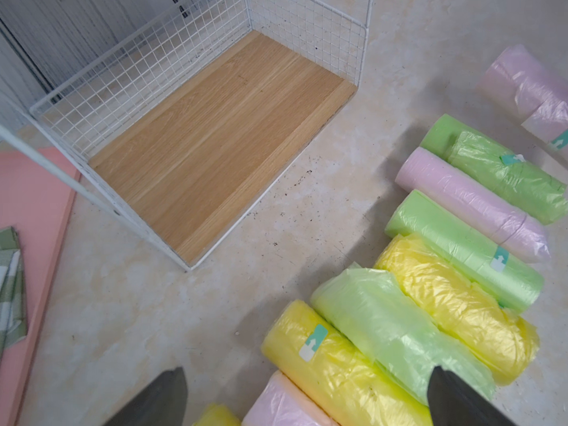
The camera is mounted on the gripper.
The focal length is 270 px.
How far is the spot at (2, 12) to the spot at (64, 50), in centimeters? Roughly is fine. about 6 centimeters
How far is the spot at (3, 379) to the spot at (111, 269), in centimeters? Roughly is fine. about 11 centimeters
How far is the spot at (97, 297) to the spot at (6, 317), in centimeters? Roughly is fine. about 8 centimeters
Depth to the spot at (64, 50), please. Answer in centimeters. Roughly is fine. about 39 centimeters
